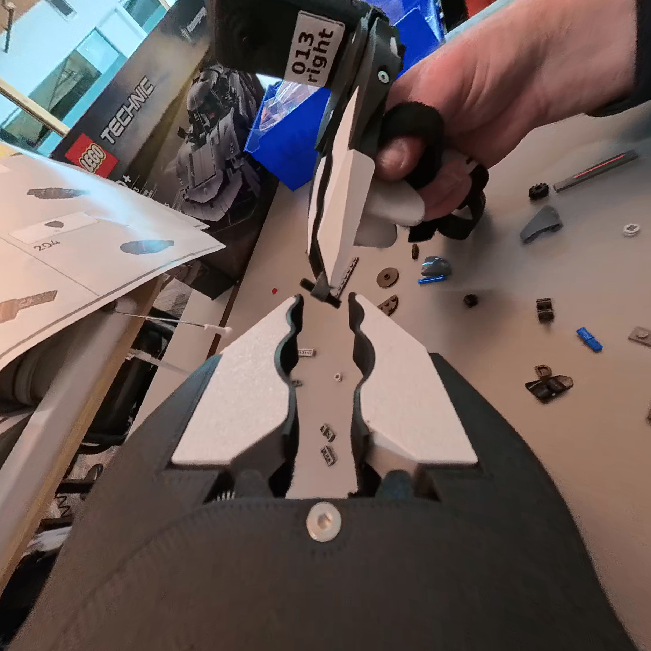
Find the depth of the grey table at [585, 459]. I need it in cm. Answer: 15.5 cm
Is the spot at pixel [396, 262] out past 70 cm from the camera? Answer: no
Identify whichever of the spot at pixel [380, 62] and the spot at pixel [240, 174] lies farther from the camera. Answer: the spot at pixel [240, 174]
What depth does the camera see the spot at pixel [350, 118] at? I need it in cm. Answer: 14.3 cm
The spot at pixel [116, 399] is further than the spot at pixel [321, 385] by how much? I need it in cm. Answer: 79.4 cm
